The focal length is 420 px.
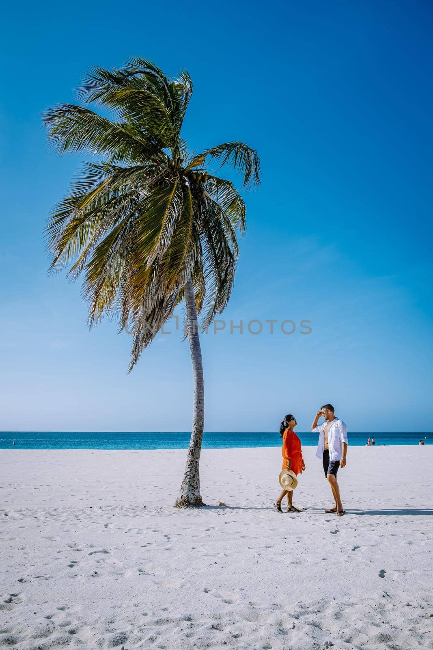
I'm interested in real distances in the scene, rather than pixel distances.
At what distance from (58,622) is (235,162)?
8.60 meters

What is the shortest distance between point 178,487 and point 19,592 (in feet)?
23.7

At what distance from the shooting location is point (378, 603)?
11.7 ft

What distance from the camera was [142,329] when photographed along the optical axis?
893 centimetres

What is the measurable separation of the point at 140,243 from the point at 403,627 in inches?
270

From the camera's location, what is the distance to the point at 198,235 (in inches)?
338

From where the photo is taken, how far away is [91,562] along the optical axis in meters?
4.71

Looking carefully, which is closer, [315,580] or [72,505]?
[315,580]

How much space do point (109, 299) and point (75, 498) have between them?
173 inches

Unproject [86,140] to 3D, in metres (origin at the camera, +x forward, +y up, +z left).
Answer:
(8.74, 3.82, 2.70)

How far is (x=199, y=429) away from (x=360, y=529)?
3.42 meters

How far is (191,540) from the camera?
5.66 m

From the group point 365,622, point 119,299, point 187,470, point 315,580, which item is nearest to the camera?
point 365,622

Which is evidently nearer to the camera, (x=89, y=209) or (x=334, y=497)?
(x=334, y=497)

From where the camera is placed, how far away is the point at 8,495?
30.6ft

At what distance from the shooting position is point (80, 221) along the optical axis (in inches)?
352

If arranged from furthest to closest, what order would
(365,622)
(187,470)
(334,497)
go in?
1. (187,470)
2. (334,497)
3. (365,622)

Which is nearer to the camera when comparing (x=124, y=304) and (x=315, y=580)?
(x=315, y=580)

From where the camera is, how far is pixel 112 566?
459 cm

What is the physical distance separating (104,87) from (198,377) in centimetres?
617

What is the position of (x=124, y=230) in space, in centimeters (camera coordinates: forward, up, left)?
(866, 194, 189)

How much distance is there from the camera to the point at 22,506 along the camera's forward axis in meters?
8.06

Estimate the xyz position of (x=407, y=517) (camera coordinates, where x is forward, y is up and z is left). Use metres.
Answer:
(6.92, -3.16, -3.13)
